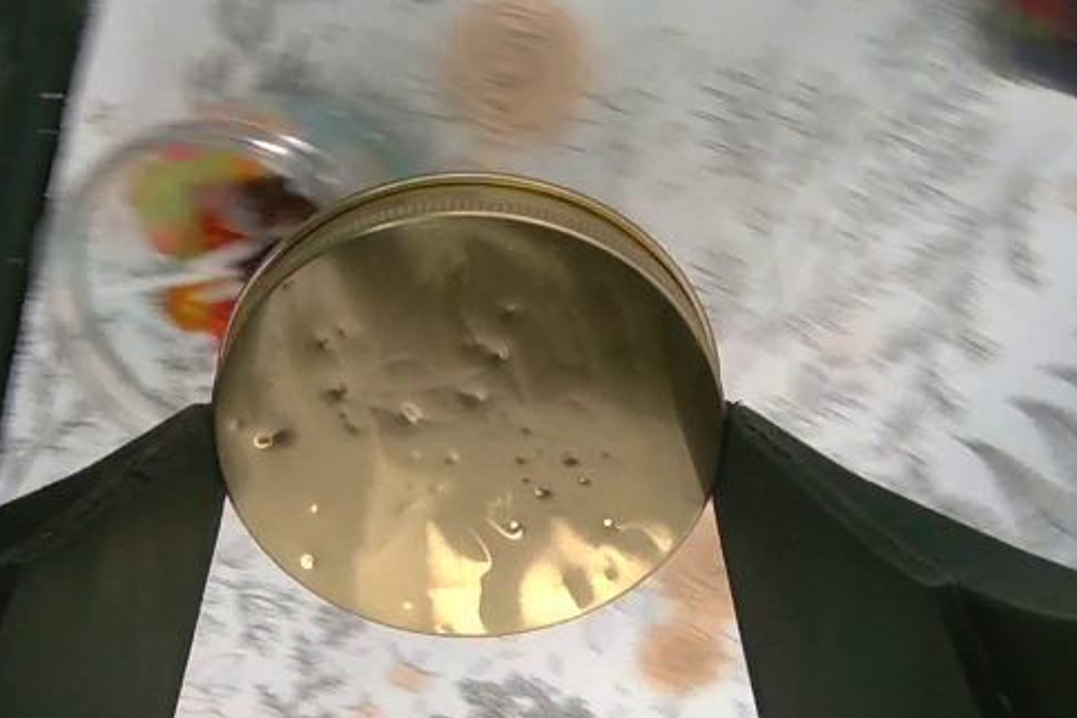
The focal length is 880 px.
(1) how wide would u say the round dented gold lid at pixel (467, 398) is
A) 11.8 centimeters
B) 5.1 centimeters
C) 7.7 centimeters
D) 3.4 centimeters
Solution: C) 7.7 centimeters
